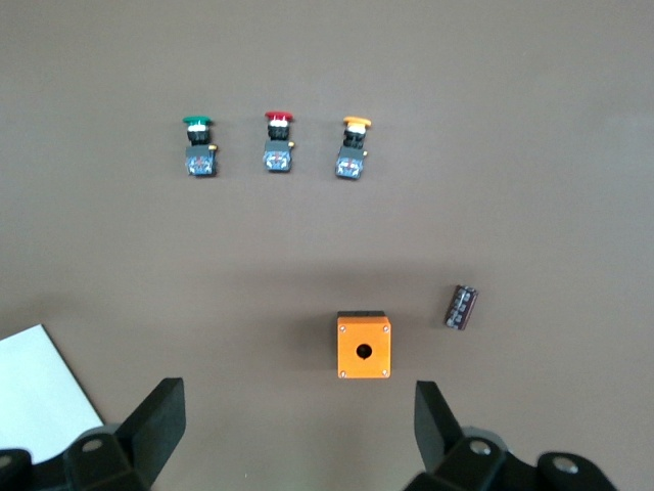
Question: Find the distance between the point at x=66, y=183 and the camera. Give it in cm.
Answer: It's 57.4 centimeters away.

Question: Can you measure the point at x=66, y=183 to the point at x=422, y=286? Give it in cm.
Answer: 54.6 centimeters

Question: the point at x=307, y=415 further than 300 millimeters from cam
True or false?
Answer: True

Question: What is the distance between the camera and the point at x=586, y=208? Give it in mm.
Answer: Estimated at 573 millimeters.

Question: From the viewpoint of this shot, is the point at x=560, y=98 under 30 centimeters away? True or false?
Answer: False

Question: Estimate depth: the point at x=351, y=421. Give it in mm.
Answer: About 623 millimeters.

